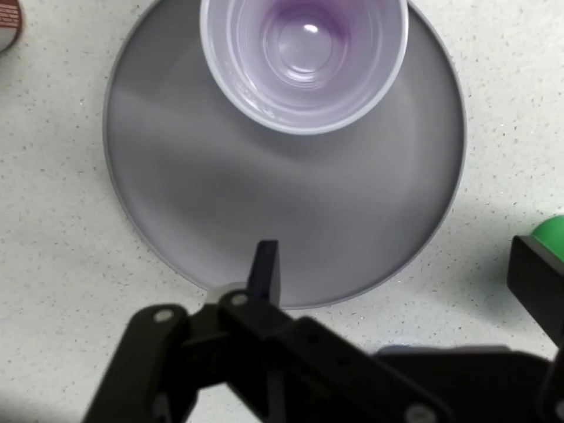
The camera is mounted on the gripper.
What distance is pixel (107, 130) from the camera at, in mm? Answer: 323
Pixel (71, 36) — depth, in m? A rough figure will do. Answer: 0.31
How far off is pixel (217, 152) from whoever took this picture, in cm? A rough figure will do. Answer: 33
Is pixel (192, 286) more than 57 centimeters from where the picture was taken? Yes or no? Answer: no
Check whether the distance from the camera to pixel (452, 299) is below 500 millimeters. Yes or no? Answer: yes
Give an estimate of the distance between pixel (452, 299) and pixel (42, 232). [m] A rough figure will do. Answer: 0.35
